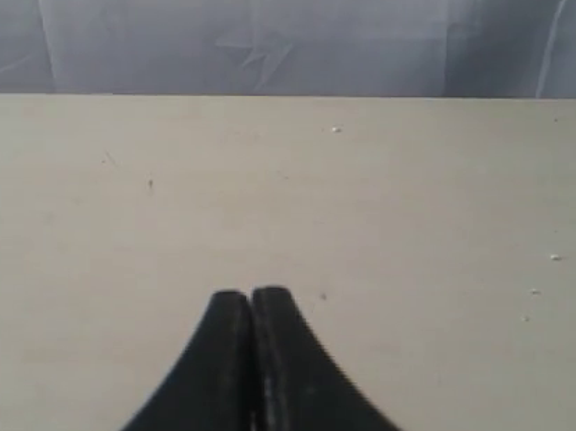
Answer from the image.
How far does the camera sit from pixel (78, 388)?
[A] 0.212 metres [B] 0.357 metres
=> B
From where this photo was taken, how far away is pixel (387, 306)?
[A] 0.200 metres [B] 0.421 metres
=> B
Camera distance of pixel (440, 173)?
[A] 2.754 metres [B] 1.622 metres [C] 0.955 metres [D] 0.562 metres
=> D
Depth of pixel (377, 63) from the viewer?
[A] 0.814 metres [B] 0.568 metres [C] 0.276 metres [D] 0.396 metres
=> A
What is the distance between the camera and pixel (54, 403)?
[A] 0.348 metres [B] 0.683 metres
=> A
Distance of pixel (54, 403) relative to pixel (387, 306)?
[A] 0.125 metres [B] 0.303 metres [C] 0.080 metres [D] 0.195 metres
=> D
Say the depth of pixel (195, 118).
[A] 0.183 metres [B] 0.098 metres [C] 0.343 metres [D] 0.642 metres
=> D
